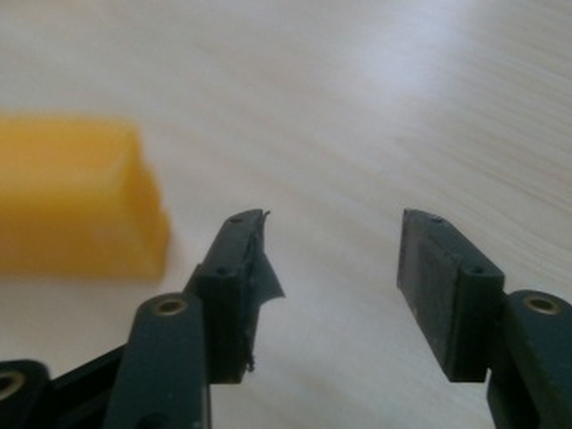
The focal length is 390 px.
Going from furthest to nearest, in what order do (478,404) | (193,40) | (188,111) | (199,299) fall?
(193,40), (188,111), (478,404), (199,299)

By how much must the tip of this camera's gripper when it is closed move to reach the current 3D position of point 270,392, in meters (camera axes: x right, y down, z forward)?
(-0.018, 0.062, 0.042)

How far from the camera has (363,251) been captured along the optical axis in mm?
185

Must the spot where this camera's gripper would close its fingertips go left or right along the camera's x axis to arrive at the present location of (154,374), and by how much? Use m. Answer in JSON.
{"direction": "left", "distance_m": 0.031}

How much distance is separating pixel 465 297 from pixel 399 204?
0.438 feet

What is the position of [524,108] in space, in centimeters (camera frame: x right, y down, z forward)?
(15.5, -6.9, 24.5)

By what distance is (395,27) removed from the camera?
0.29 meters

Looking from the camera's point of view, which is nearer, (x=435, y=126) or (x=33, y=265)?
(x=33, y=265)

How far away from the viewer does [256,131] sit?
8.67 inches

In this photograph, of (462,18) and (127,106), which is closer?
(127,106)

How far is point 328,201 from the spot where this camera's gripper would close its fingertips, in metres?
0.09

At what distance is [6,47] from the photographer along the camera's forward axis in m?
0.26

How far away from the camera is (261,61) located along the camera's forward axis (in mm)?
256

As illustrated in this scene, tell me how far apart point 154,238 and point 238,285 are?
0.11 metres

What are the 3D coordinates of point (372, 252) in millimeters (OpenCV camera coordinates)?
(42, 18, 186)

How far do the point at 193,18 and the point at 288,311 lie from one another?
22.9 centimetres

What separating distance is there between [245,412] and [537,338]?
0.396ft

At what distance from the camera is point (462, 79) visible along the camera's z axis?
0.26 metres

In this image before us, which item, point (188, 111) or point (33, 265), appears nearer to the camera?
point (33, 265)

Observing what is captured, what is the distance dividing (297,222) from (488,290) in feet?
0.41

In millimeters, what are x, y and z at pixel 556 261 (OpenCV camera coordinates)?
(132, 23, 183)

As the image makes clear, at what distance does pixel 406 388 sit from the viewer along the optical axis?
155mm

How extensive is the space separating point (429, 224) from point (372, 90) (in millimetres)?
177

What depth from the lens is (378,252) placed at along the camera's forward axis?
0.19 metres

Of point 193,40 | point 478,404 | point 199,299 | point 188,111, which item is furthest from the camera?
point 193,40

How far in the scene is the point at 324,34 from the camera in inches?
10.92

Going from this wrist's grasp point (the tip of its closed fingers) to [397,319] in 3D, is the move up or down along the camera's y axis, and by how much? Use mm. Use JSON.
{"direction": "down", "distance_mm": 37}
